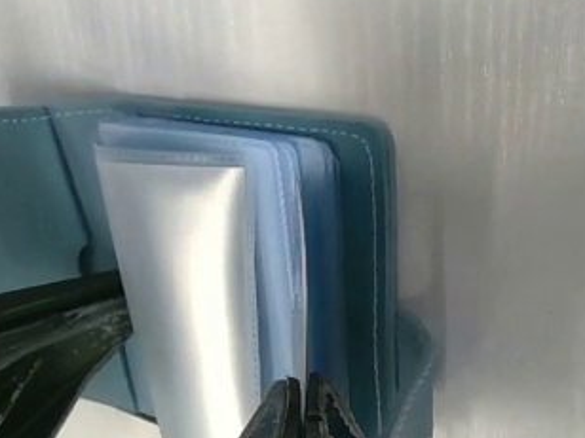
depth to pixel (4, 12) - 218 millimeters
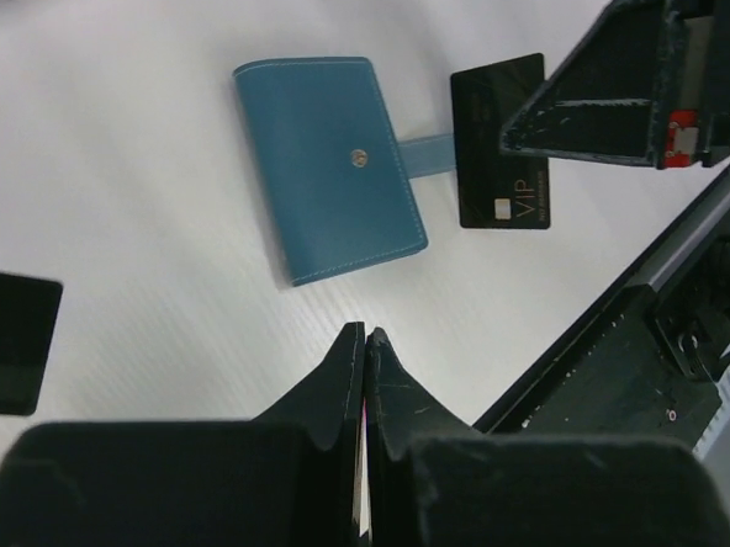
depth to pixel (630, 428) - 319 millimeters
